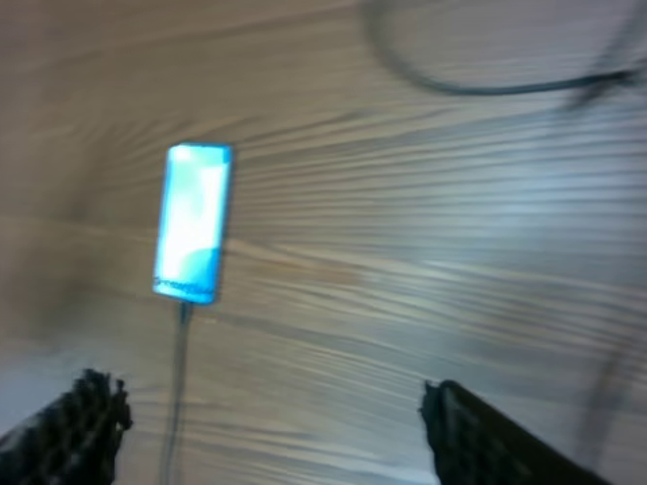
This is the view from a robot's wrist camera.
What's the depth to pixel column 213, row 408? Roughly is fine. About 43 centimetres.
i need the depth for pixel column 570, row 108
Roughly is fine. Pixel column 570, row 108 sits about 32 centimetres away.
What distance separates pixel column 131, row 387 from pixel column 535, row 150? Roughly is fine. That's roughly 45 centimetres.
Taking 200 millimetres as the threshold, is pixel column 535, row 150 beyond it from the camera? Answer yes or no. Yes.
